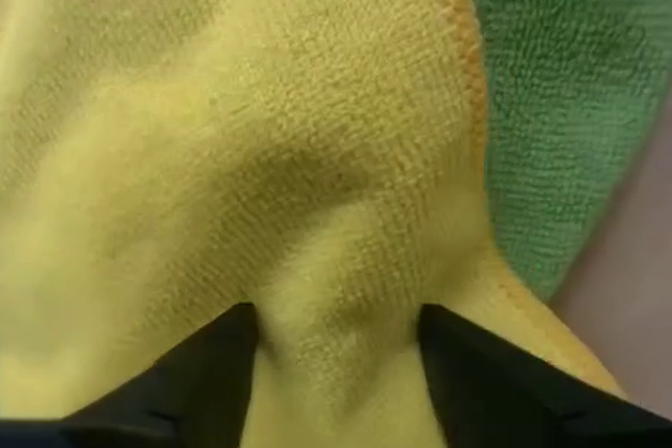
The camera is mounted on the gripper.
In the left-right direction, the yellow towel at (341, 345) is displaced from the claw by one millimetre to the left.
